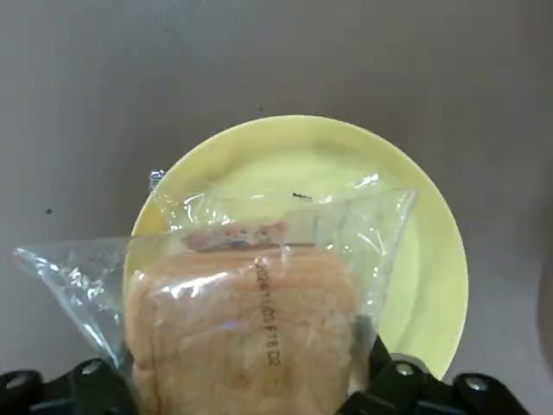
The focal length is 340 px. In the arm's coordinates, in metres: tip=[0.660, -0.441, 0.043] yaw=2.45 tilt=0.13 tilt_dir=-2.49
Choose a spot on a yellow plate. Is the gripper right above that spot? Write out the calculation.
Yellow plate: at (295, 153)
Going straight down, the gripper lands at: (260, 321)
Gap right in the picture ≈ 0.018 m
Gap up in the picture ≈ 0.084 m
Picture right, in the arm's axes = (cos(yaw), sin(yaw)) = (cos(2.45), sin(2.45)) = (-0.770, 0.638)
Picture up, in the arm's axes = (-sin(yaw), cos(yaw)) = (-0.638, -0.770)
Move = gap right × picture right + gap up × picture up = 0.018 × (-0.770, 0.638) + 0.084 × (-0.638, -0.770) = (-0.067, -0.053) m
Goal = tip + move = (0.660, -0.441) + (-0.067, -0.053) = (0.593, -0.494) m
Length of the move = √((-0.067)² + (-0.053)²) = 0.085 m
Lined up (within 0.02 m)? 0.085 ≥ 0.02, so no
